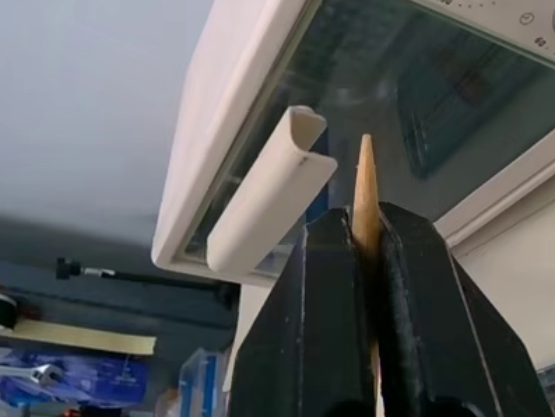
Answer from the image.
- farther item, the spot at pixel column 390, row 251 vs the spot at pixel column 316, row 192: the spot at pixel column 316, row 192
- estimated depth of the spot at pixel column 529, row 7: 19.6 cm
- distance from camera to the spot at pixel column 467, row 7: 20.1 cm
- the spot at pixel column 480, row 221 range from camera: 33.0 cm
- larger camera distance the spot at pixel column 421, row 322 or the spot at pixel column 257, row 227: the spot at pixel column 257, row 227
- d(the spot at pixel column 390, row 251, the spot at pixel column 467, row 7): 15.9 cm
